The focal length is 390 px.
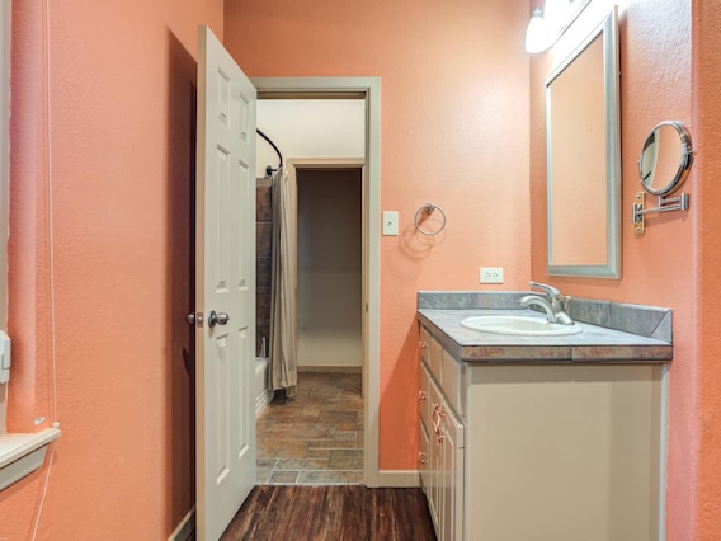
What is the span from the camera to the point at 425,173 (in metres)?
2.04

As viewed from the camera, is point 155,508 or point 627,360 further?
point 155,508

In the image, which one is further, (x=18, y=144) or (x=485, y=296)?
(x=485, y=296)

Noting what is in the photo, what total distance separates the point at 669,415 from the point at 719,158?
2.31 feet

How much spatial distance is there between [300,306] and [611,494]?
348 cm

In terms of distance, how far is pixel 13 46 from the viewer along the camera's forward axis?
0.88 meters

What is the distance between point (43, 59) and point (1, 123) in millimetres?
187

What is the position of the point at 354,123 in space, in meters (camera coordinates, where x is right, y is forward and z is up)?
(-0.05, 3.48, 1.29)

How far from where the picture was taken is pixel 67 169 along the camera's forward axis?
0.99 meters

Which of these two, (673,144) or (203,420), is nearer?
(673,144)

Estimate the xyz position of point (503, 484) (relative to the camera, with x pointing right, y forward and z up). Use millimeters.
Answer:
(409, 1122, -611)

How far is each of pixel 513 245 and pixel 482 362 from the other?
111 cm

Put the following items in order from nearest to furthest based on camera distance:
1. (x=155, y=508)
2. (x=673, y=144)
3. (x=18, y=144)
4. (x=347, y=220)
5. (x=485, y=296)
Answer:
(x=18, y=144) < (x=673, y=144) < (x=155, y=508) < (x=485, y=296) < (x=347, y=220)

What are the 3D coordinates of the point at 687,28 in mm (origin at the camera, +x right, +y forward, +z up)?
(872, 1042, 644)

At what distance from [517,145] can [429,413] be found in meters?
1.41

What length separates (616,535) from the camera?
3.68 feet

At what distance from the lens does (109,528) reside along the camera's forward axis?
1147mm

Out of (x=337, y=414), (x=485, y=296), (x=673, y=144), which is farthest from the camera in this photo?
(x=337, y=414)

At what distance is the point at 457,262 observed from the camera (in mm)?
2036

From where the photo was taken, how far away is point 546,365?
112 centimetres

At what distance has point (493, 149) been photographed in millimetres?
2040

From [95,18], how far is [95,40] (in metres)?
0.06

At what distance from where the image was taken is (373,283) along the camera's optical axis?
2.02m
